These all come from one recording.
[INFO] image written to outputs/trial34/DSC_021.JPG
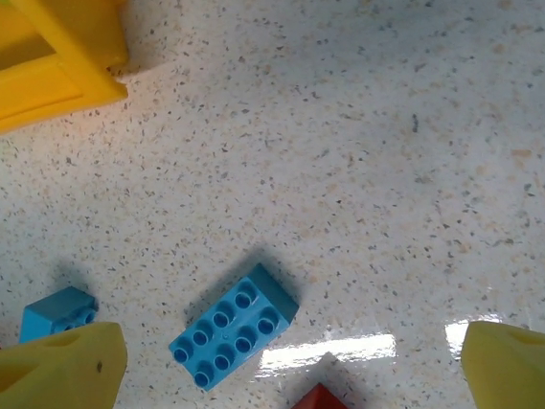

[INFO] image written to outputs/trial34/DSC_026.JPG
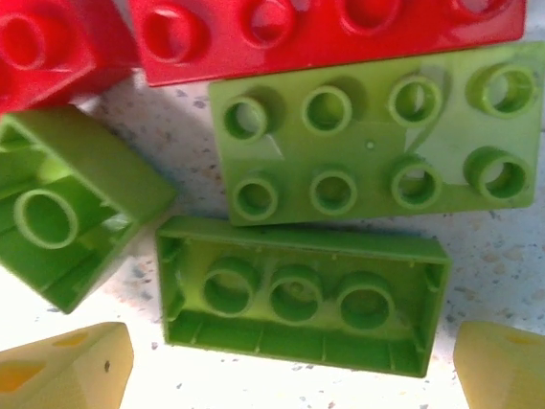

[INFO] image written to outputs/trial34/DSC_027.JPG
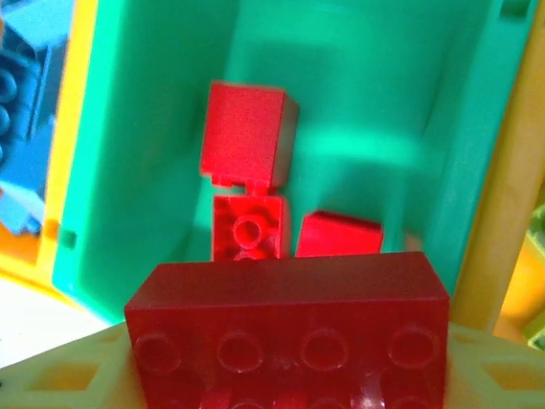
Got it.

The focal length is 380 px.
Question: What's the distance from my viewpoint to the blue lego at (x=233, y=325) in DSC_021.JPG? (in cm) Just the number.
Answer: 18.5

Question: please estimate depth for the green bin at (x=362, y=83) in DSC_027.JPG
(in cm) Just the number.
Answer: 16.6

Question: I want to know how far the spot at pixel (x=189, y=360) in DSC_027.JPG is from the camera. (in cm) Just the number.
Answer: 7.3

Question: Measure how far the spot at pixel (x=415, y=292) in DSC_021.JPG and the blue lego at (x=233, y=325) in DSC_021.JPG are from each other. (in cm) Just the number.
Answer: 8.9

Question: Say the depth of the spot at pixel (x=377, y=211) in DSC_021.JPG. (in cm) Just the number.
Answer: 17.4

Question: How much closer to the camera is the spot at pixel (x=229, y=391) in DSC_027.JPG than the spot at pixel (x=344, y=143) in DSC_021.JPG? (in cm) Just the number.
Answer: 9.9

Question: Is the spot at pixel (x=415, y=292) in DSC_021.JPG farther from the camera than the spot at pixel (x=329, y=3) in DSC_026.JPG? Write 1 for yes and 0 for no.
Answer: 1

